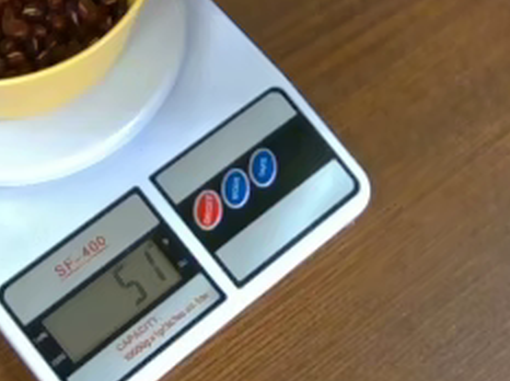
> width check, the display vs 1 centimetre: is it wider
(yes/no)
Yes.
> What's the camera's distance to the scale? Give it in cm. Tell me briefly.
The scale sits about 27.4 centimetres away.
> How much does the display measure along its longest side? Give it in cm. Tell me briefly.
About 5.1 centimetres.
